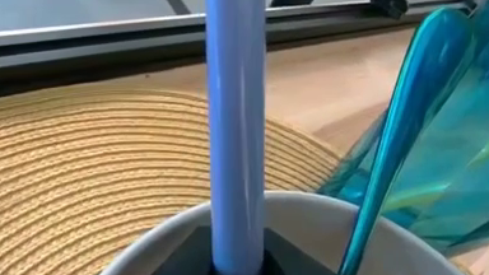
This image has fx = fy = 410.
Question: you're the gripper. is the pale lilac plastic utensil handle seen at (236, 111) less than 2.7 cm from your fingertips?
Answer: no

